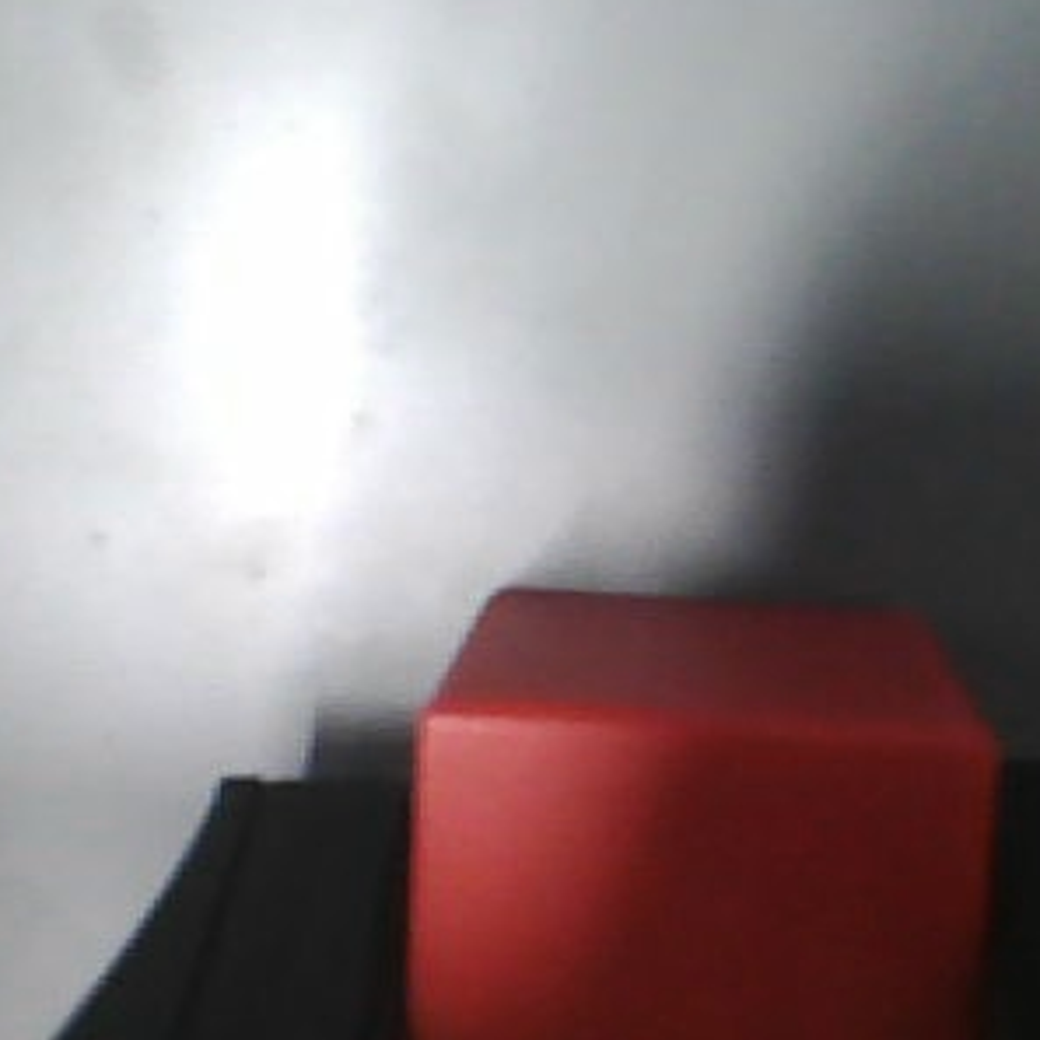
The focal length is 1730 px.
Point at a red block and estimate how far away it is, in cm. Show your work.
Pixel: (705, 817)
Endpoints: (412, 922), (978, 953)
Apparent span = sqrt((978 - 412)^2 + (953 - 922)^2) = 567 px
Physical span ≈ 3.4 cm
Depth = focal length * physical span / apparent span = 1730 * 3.4 / 567 = 10.4 cm
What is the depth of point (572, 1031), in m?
0.104
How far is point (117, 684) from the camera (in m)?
0.144
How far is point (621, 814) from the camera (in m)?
0.103
